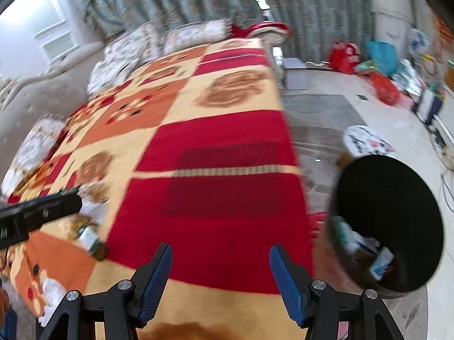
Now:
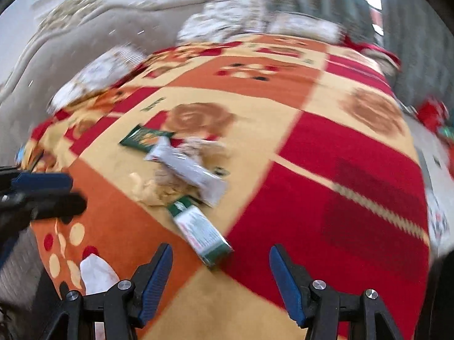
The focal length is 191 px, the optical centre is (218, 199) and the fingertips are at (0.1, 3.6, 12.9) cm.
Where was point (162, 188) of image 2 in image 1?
[75, 225]
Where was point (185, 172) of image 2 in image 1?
[82, 210]
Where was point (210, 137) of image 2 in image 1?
[99, 178]
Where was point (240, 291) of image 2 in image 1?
[117, 267]
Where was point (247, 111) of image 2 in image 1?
[121, 147]
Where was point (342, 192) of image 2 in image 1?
[180, 175]
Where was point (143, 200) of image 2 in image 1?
[67, 237]
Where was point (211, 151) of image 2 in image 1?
[97, 189]
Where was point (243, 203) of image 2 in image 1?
[114, 214]
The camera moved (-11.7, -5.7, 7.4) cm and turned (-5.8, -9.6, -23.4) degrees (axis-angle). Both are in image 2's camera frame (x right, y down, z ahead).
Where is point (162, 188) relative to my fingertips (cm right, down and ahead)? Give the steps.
In image 1: (75, 225)
Lens distortion: too large to triangulate
Depth by eye ~ 19.1 cm
Right of the camera = (x - centre x) * depth / focal length = (162 - 218) * 19.1 / 191 = -5.6 cm
Down from the camera = (y - centre y) * depth / focal length = (188 - 199) * 19.1 / 191 = -1.1 cm
From the fingertips = (right, down, depth) - fingertips = (-5.6, -1.1, 19.1) - (0.1, 3.6, 12.9) = (-5.7, -4.7, 6.2) cm
Is that point where the fingertips would close? no
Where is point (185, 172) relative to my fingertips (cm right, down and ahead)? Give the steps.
In image 1: (82, 210)
Lens distortion: too large to triangulate
Depth by eye ~ 17.4 cm
Right of the camera = (x - centre x) * depth / focal length = (185 - 218) * 17.4 / 191 = -3.0 cm
Down from the camera = (y - centre y) * depth / focal length = (172 - 199) * 17.4 / 191 = -2.5 cm
From the fingertips = (right, down, depth) - fingertips = (-3.0, -2.5, 17.4) - (0.1, 3.6, 12.9) = (-3.1, -6.1, 4.5) cm
Is that point where the fingertips would close? no
